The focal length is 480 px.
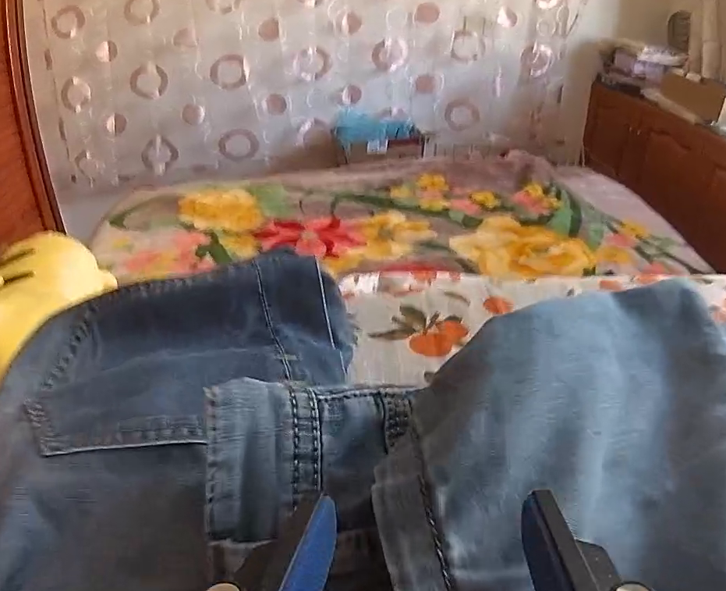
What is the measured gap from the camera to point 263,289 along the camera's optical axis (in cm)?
26.8

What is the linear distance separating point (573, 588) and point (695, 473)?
12.0 centimetres

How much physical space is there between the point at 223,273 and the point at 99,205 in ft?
6.310

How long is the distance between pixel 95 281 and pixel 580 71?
2053 millimetres

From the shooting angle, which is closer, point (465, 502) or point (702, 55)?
point (465, 502)

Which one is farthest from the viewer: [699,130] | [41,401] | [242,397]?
[699,130]

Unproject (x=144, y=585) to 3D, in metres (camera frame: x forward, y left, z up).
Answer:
(0.128, 0.078, -0.092)

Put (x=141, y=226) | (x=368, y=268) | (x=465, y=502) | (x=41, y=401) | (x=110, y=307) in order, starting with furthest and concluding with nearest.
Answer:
(x=141, y=226)
(x=368, y=268)
(x=110, y=307)
(x=41, y=401)
(x=465, y=502)

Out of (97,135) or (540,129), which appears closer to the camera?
(97,135)

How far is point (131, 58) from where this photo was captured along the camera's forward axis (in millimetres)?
1539

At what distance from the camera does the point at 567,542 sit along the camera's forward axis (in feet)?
0.261

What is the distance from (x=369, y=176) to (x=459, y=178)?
0.241 metres

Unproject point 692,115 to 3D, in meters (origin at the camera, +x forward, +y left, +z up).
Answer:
(1.389, -1.168, 0.743)

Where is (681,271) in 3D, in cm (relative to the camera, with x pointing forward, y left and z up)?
(91.9, -71.3, 8.6)

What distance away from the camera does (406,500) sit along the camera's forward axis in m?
0.125

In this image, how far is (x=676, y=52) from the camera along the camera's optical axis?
1.595 m

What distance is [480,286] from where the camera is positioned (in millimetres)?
352

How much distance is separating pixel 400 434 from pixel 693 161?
1797 millimetres

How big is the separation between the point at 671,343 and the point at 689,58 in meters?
2.104

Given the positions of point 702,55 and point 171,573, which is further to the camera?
point 702,55

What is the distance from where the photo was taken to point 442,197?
1.146 meters

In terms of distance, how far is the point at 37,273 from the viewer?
576 mm

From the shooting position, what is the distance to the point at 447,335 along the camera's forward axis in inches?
12.20
